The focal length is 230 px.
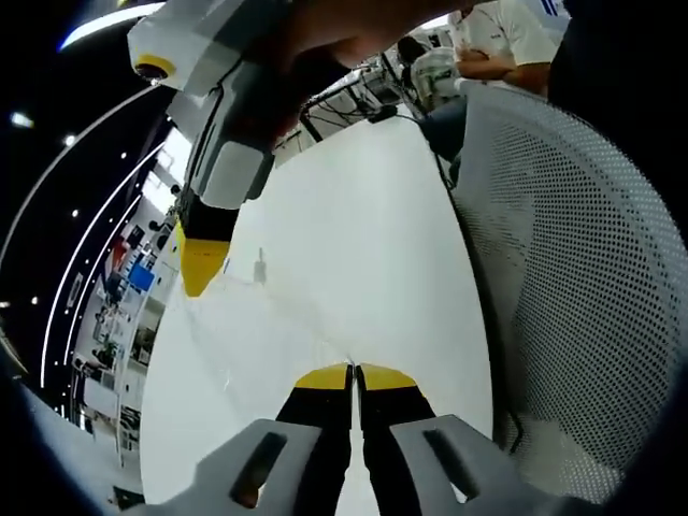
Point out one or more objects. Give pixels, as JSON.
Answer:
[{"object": "clear bag", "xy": [254, 323]}]

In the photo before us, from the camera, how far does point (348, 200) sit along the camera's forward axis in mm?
429

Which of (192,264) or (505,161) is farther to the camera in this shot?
(505,161)

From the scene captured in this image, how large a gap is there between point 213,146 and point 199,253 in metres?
0.055

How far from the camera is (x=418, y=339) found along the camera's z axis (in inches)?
8.68

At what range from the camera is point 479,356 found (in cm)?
17.6

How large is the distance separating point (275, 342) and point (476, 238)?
32.0 centimetres

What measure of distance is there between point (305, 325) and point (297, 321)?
20mm

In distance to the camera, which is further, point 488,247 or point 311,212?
point 311,212

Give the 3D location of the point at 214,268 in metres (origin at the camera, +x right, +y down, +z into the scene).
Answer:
(-0.077, 0.005, 0.112)

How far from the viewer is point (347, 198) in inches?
17.16

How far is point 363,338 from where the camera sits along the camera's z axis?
0.256 metres

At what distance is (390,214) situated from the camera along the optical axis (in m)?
0.347

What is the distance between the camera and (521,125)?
0.388 feet

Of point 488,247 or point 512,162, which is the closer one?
point 512,162

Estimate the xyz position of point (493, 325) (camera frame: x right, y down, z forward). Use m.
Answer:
(0.151, 0.069, 0.198)

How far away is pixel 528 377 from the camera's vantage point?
0.135m

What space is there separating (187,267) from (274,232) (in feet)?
1.436
